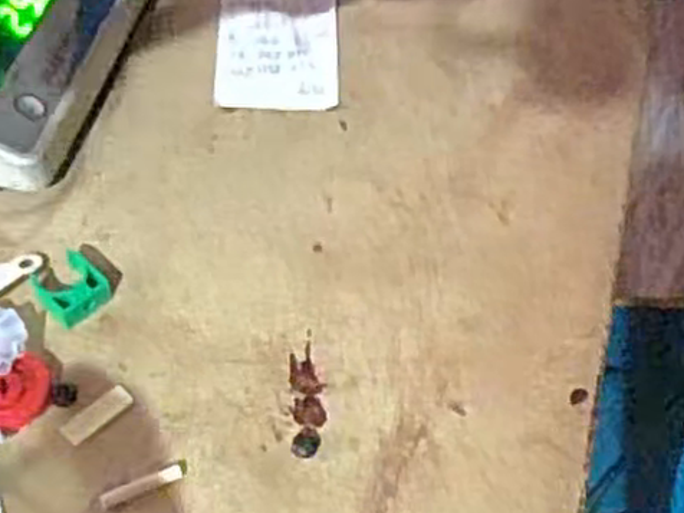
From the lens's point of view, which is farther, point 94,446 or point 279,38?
point 279,38

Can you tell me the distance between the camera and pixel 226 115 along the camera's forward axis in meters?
0.466

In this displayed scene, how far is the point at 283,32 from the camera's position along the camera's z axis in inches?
19.51

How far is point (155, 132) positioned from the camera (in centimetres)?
45.5

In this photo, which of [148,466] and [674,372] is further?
[674,372]

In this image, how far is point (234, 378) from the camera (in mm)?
384

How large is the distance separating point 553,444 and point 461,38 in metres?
0.221

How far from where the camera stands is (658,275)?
0.788 metres

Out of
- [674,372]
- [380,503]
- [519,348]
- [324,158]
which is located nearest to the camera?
[380,503]

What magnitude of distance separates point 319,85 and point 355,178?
0.060 metres

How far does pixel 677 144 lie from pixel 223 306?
0.501 m

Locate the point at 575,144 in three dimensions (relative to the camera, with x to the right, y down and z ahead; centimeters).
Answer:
(10.8, -5.2, 46.0)

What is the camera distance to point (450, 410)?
1.246ft

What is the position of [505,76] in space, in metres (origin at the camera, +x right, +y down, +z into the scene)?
(0.080, -0.088, 0.487)

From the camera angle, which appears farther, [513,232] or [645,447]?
[645,447]

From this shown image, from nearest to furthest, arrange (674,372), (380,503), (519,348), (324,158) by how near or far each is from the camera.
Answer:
(380,503) → (519,348) → (324,158) → (674,372)

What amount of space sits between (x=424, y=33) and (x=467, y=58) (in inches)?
1.01

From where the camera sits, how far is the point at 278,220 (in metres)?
0.430

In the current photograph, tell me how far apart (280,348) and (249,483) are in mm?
59

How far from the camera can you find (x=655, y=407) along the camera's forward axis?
0.508 metres

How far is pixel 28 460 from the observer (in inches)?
14.04

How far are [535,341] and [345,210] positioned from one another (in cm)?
10.0

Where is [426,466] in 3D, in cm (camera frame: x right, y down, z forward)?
(3.1, 7.7, 36.4)
